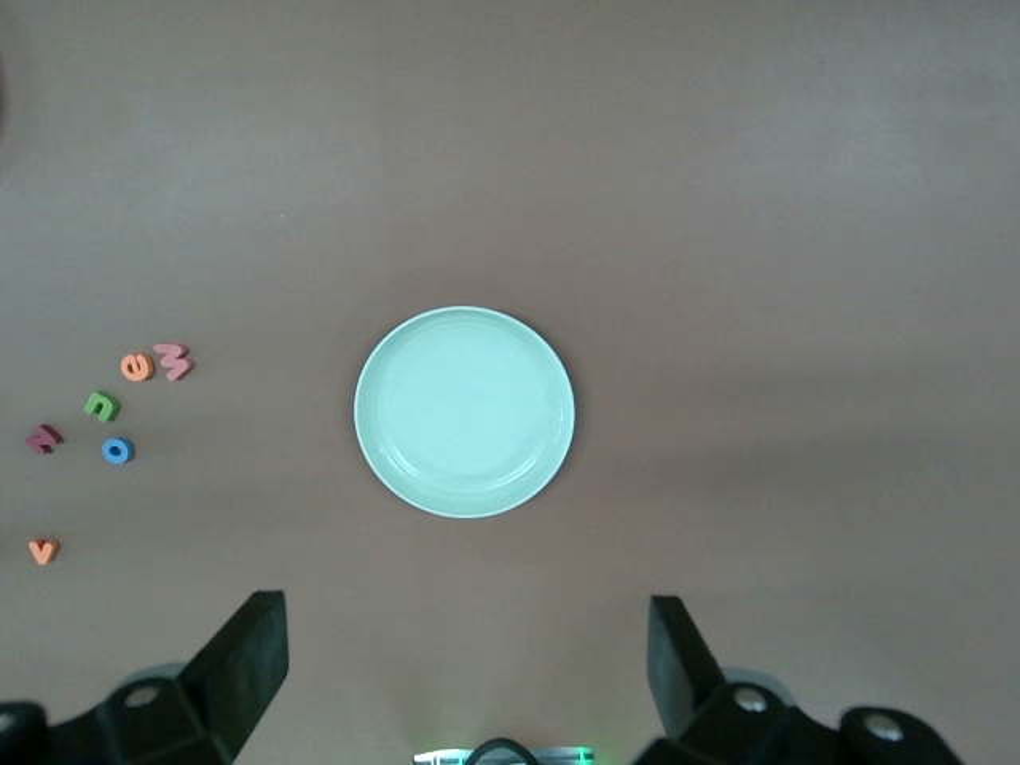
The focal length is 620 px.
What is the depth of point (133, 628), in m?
0.64
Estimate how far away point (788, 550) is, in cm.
60.6
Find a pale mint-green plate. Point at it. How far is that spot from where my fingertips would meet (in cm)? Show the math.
Where the fingertips would meet: at (473, 609), depth ≈ 16.4 cm
Pale mint-green plate: at (466, 397), depth ≈ 57.4 cm
Ahead = object depth − fingertip depth = 57.4 − 16.4 = 41.0 cm
Right of the fingertips ≈ -3.3 cm
Down from the fingertips ≈ -4.8 cm
Distance = √(ahead² + right² + down²) = √(41.0² + (-3.3)² + (-4.8)²) = 41.4 cm
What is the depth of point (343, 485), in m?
0.60
